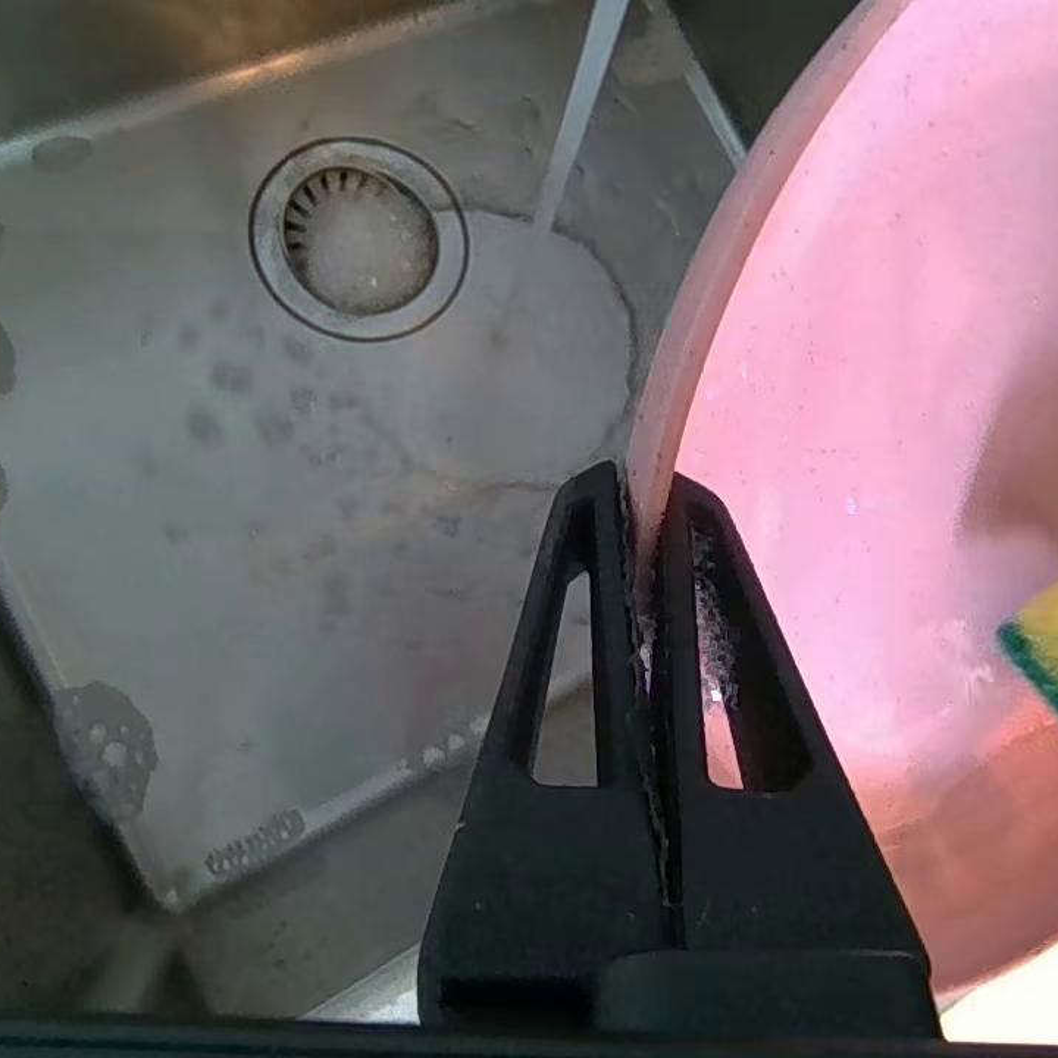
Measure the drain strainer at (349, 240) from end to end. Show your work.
Real size ≈ 11.7 cm
Edges: (252, 240), (468, 240)
Apparent size = 468 − 252 = 216 px
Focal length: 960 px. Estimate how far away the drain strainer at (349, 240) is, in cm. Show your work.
Depth = focal length × real size ÷ apparent size = 960 × 11.7 ÷ 216 = 52.0 cm
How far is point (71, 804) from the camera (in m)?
0.421
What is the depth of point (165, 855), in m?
0.442
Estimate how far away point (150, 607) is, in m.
0.460
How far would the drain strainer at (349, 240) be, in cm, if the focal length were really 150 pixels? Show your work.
Depth = focal length × real size ÷ apparent size = 150 × 11.7 ÷ 216 = 8.1 cm
